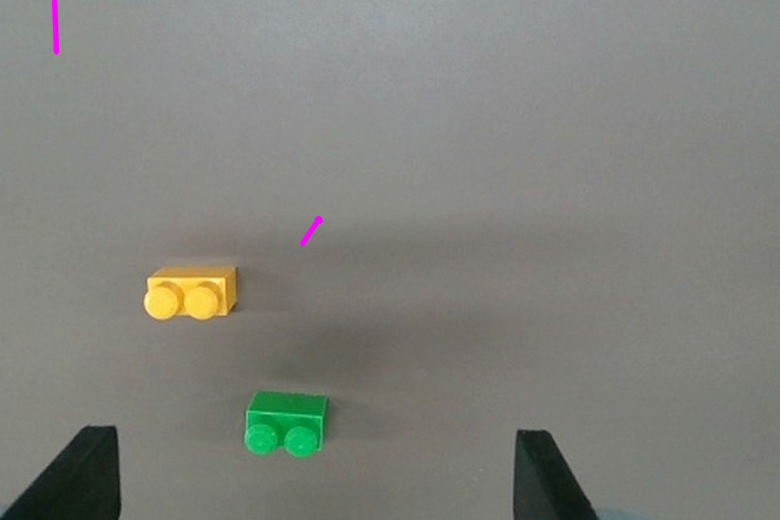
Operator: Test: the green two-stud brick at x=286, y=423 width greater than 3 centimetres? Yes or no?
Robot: yes
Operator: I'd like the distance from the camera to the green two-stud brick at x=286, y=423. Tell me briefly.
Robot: Along the camera's viewing axis, the green two-stud brick at x=286, y=423 is 53.7 centimetres out.
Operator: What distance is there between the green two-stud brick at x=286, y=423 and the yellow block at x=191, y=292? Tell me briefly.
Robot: The green two-stud brick at x=286, y=423 and the yellow block at x=191, y=292 are 13.1 centimetres apart.
